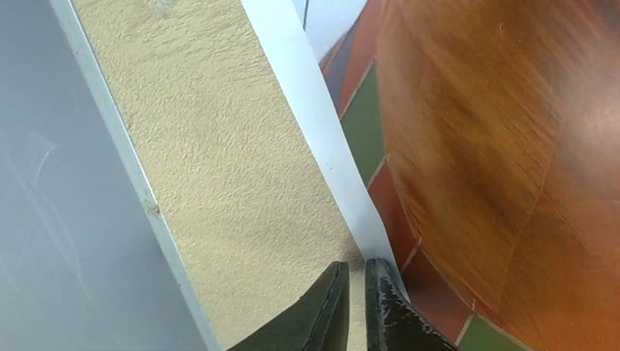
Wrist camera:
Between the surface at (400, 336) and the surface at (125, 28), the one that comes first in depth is the surface at (400, 336).
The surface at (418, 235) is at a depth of 13.7 cm.
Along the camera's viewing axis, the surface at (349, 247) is 14.9 cm out.
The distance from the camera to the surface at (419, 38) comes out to 11.0 cm.
